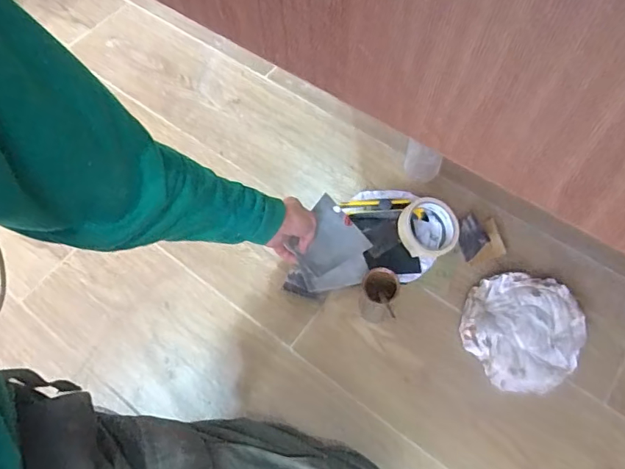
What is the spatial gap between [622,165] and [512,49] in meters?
0.041

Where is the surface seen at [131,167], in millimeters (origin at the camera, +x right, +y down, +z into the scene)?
(-152, -56, 397)

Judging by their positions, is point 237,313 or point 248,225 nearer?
point 248,225

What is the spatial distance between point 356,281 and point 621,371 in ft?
1.319

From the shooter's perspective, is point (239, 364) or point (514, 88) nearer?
point (514, 88)

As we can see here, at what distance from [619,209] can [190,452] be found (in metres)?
0.427

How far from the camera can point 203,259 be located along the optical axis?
0.797 metres

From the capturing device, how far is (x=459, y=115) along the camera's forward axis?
0.141 meters

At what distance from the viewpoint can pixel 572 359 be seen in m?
0.675

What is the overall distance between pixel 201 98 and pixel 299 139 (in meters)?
0.227

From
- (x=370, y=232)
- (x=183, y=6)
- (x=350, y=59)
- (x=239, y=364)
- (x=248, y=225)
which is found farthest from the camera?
(x=370, y=232)

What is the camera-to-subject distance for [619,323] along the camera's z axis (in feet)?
2.433

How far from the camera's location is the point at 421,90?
14.3cm

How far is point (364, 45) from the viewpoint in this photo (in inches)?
5.69

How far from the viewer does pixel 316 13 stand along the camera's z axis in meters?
0.146

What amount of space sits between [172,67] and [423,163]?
0.570 meters

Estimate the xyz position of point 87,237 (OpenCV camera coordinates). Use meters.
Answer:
(-0.200, 0.003, 0.423)

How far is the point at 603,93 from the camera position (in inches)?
4.32

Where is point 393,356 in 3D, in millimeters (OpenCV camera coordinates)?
(120, 180, 700)

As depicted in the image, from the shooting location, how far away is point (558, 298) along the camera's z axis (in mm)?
710

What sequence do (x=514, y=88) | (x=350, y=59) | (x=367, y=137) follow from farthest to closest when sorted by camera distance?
(x=367, y=137), (x=350, y=59), (x=514, y=88)

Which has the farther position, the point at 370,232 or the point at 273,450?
the point at 370,232

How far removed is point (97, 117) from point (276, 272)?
464 mm
